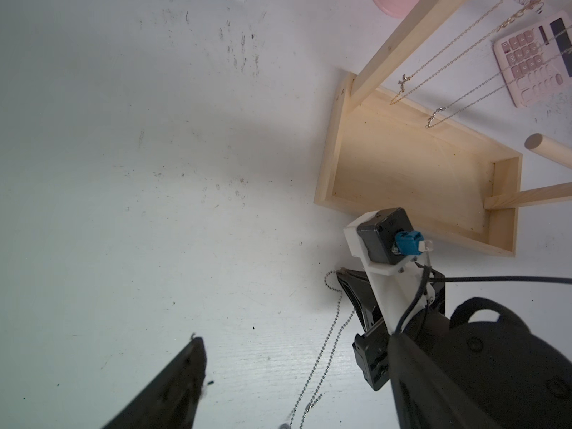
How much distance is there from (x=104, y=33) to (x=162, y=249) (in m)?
0.22

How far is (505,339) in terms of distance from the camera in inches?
4.27

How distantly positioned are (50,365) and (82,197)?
0.14 meters

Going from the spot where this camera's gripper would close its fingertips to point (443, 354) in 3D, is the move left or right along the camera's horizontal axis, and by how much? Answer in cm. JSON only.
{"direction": "right", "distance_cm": 7.5}

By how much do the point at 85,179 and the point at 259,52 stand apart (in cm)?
22.8

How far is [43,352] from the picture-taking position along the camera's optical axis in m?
0.23

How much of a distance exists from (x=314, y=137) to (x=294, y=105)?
0.144 ft

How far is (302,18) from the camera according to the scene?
1.021 ft

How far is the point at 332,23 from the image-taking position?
1.055 feet

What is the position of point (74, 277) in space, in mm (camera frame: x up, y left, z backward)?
(-55, 195, -237)

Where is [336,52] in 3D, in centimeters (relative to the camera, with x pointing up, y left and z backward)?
(20.7, -6.9, -32.0)

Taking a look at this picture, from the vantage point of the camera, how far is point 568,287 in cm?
39.7

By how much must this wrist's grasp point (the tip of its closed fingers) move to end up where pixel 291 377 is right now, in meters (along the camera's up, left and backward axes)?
(-0.124, -0.001, -0.180)

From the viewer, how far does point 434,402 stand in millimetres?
66

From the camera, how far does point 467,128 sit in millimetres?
316

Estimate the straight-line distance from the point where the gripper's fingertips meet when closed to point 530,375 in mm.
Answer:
100

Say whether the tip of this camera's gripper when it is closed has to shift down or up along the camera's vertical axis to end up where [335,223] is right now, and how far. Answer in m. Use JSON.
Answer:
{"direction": "up", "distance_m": 0.039}

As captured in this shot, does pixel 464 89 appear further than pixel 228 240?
Yes

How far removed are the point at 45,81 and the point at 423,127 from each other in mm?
435

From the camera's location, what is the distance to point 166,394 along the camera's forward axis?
0.07m

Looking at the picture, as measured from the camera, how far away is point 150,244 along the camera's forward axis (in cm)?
25.3

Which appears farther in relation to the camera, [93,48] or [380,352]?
[93,48]

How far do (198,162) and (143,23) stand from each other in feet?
0.49

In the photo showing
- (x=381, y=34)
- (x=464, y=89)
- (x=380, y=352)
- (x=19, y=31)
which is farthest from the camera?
(x=464, y=89)

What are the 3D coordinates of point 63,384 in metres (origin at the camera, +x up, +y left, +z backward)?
(-0.142, 0.198, -0.230)

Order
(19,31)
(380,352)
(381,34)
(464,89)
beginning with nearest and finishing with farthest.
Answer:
(380,352)
(19,31)
(381,34)
(464,89)

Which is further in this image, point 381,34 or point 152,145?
point 381,34
